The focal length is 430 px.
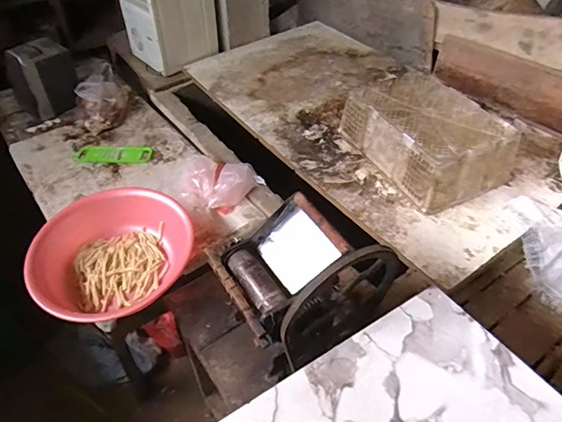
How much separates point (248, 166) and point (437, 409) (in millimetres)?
919

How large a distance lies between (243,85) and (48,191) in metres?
0.880

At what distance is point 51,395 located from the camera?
158.4 centimetres

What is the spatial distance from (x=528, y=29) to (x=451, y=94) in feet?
1.165

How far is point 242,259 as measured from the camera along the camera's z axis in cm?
86.7

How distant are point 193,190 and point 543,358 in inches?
41.60

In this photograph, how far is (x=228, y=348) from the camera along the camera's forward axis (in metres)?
0.995

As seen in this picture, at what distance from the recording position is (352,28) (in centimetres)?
202.9

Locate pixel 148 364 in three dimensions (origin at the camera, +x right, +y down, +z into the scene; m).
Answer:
(-0.475, 0.549, 1.528)

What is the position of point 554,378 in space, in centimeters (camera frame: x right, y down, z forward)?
(67.7, 41.5, 114.3)

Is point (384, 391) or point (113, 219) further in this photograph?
point (113, 219)

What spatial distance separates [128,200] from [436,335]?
0.857m

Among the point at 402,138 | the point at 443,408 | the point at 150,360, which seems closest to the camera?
the point at 443,408

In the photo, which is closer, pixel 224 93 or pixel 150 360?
pixel 150 360

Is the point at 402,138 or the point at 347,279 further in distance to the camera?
the point at 402,138

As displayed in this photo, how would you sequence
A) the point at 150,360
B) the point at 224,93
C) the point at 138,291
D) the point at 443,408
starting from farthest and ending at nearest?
the point at 224,93 → the point at 150,360 → the point at 138,291 → the point at 443,408

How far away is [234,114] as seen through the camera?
161.1 centimetres

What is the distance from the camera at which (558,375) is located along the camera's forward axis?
1144 mm

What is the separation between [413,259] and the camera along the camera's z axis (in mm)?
1155

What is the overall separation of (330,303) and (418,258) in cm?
43.1

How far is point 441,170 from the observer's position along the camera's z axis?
3.883 feet

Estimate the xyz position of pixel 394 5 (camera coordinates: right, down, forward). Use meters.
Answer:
(0.472, -0.865, 1.824)

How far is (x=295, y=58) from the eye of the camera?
74.62 inches
